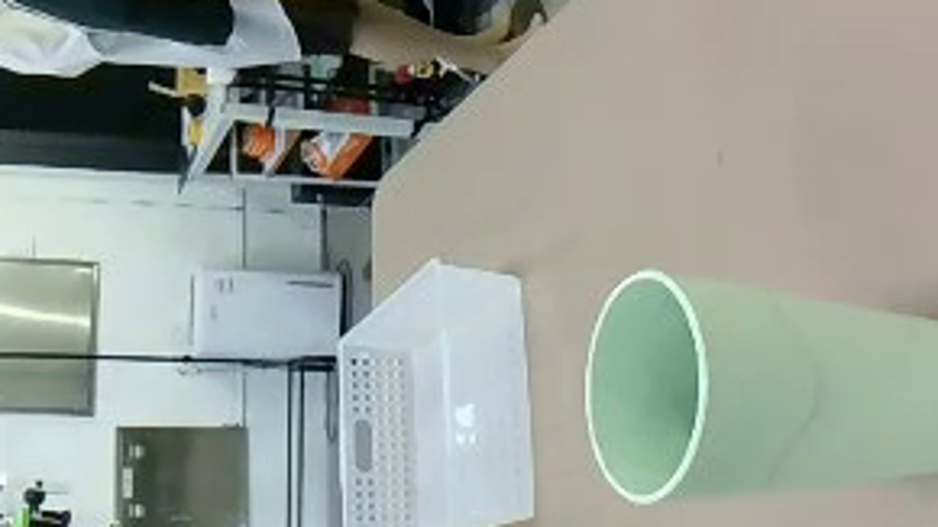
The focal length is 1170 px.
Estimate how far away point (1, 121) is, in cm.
419.8
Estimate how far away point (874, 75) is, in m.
0.512
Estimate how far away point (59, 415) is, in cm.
415.5
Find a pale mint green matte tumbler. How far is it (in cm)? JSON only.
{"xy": [726, 386], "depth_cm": 39.2}
